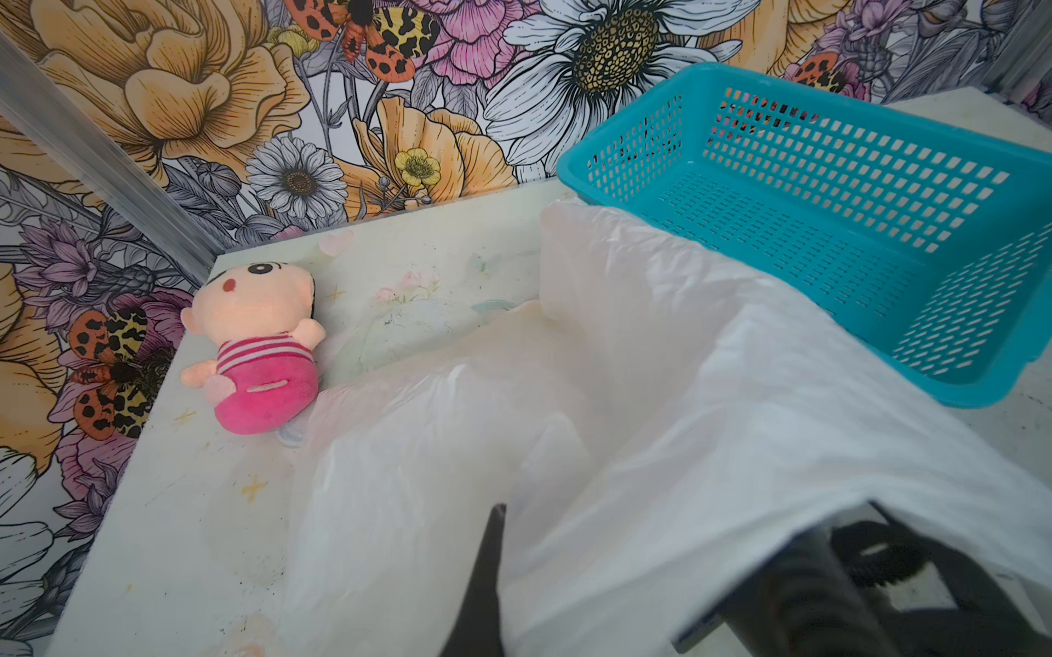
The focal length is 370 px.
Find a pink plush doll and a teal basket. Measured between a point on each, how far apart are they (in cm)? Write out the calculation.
Pink plush doll: at (253, 306), depth ≈ 36.5 cm
Teal basket: at (893, 211), depth ≈ 38.2 cm
Difference across the image ≈ 65.8 cm
Depth difference = 38.2 - 36.5 = 1.7 cm
Total distance = √(difference across the image² + depth difference²) = √(65.8² + 1.7²) = 65.8 cm
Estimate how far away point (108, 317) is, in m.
0.431
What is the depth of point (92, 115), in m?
0.419
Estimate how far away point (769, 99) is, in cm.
41.7
